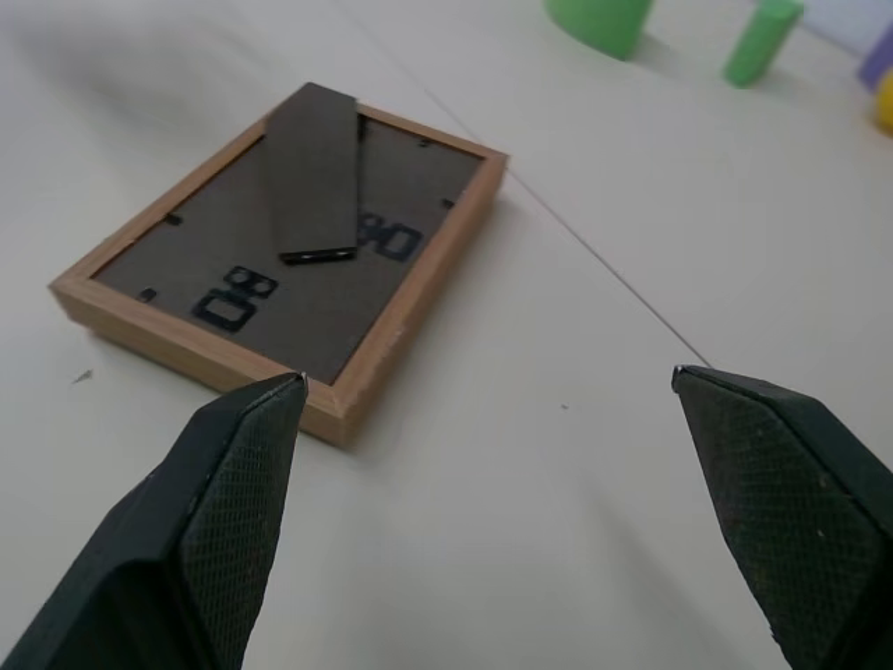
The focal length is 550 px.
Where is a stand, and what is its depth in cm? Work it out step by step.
Position in the image: (317, 170)
Edge pixels: (262, 173), (357, 174)
Apparent size = √((357 - 262)² + (174 - 173)²) = 95 px
Actual size ≈ 4.1 cm
Depth = focal length × actual size / apparent size = 550 × 4.1 / 95 = 23.7 cm
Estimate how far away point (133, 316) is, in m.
0.185
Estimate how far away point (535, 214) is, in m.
0.288
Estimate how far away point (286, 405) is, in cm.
9.2
